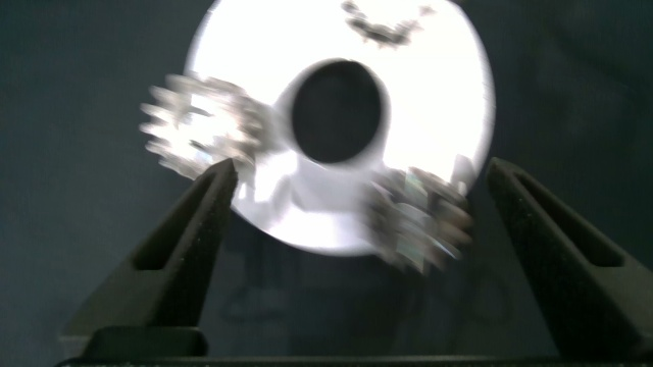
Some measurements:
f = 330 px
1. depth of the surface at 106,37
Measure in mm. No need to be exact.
158
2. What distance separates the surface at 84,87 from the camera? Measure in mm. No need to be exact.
163
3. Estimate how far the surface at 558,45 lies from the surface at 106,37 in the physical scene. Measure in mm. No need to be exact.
216
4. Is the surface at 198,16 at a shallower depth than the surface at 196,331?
No.
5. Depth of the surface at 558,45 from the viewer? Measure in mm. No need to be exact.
155
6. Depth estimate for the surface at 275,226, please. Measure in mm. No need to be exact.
166
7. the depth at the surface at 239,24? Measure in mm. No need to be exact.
149
